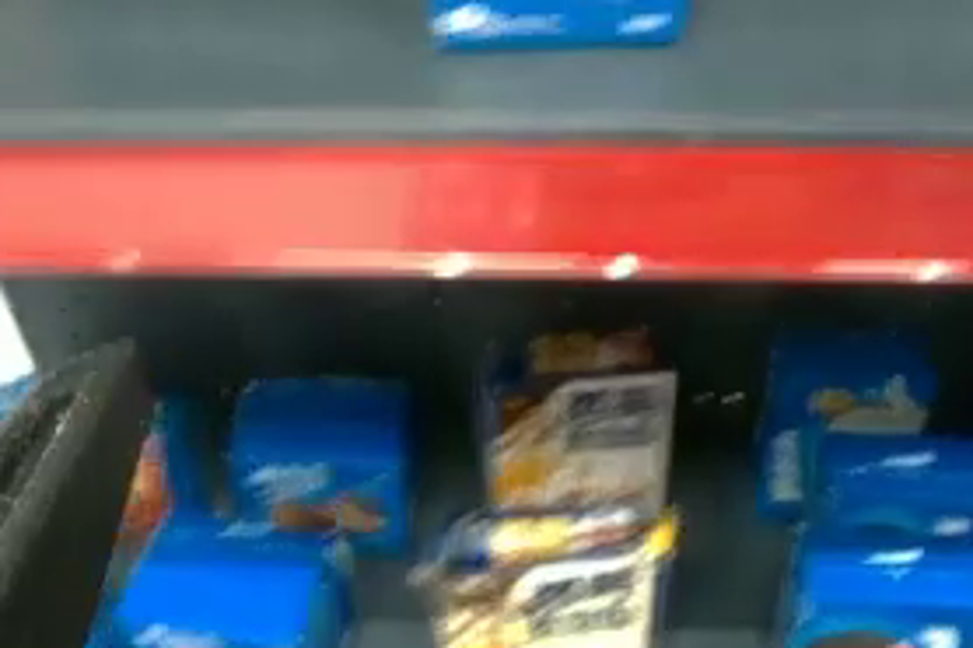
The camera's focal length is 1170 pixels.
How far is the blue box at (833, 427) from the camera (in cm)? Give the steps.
Physical size: about 9.3 cm
Edges: (761, 427), (922, 427)
Size in the image = 922 - 761 = 161 px
Depth = focal length * physical size / size in the image = 1170 * 9.3 / 161 = 67.6 cm
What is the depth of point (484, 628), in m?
0.575
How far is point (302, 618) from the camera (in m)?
0.628
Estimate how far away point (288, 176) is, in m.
0.352
